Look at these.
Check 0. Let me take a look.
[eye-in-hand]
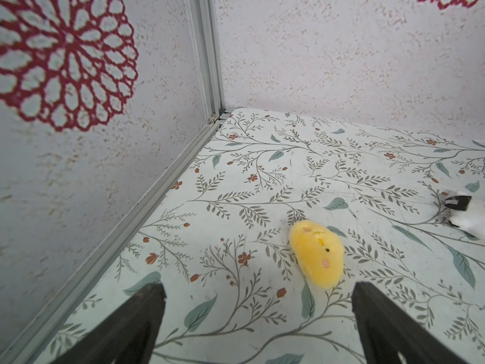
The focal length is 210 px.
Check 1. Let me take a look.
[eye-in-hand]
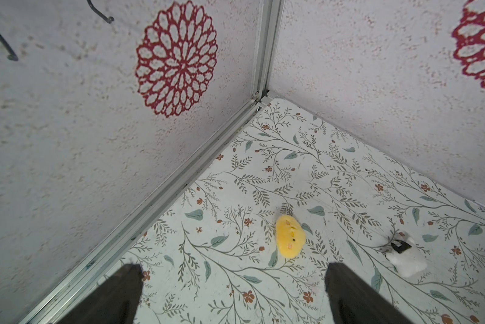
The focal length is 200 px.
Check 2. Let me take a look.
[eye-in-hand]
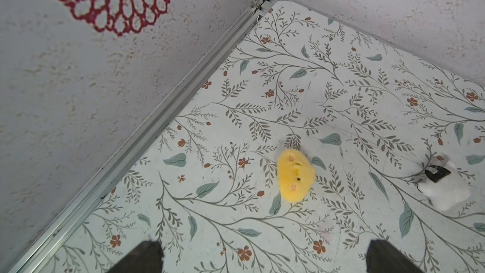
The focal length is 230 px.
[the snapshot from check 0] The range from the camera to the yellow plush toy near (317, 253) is 189 millimeters.
